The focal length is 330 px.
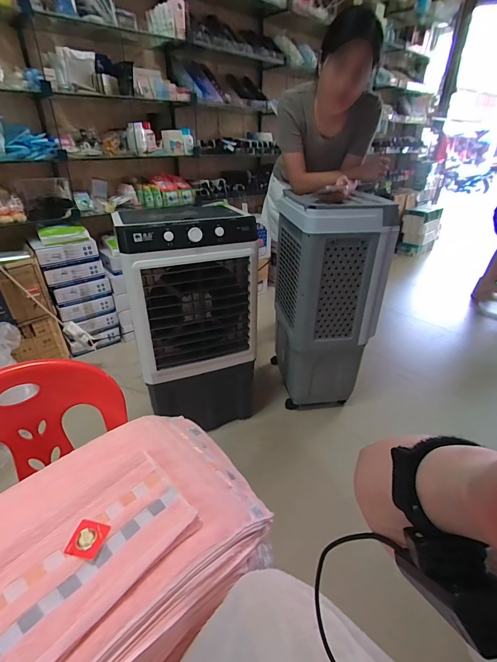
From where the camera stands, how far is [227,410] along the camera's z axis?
1325 millimetres

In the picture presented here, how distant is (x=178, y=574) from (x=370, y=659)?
0.937 ft

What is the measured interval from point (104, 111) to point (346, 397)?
1938 mm

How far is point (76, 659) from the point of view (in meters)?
0.413

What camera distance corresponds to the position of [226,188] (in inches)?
83.57

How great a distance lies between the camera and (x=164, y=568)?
1.623 feet

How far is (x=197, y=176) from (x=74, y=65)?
0.810 metres

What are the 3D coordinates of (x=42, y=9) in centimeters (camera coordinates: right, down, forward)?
(-81.7, -127.9, 130.4)

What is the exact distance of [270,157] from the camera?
2.229m

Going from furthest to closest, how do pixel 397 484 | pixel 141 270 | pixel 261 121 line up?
pixel 261 121 → pixel 141 270 → pixel 397 484

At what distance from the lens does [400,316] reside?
2042mm

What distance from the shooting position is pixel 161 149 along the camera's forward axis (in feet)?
5.858

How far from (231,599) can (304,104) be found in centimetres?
141.6

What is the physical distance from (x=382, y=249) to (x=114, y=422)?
0.953m

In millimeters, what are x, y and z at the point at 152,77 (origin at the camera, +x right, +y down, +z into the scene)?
(-490, -1293, 1674)

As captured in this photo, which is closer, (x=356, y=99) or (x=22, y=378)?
(x=22, y=378)

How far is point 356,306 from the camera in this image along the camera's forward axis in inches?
47.34

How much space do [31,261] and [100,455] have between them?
1.166 metres

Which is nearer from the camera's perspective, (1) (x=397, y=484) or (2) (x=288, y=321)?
(1) (x=397, y=484)

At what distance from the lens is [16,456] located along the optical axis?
67.3 cm

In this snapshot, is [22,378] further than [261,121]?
No

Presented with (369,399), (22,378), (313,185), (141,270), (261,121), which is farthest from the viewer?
(261,121)

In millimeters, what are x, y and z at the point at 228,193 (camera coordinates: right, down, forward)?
(-131, -899, 2149)
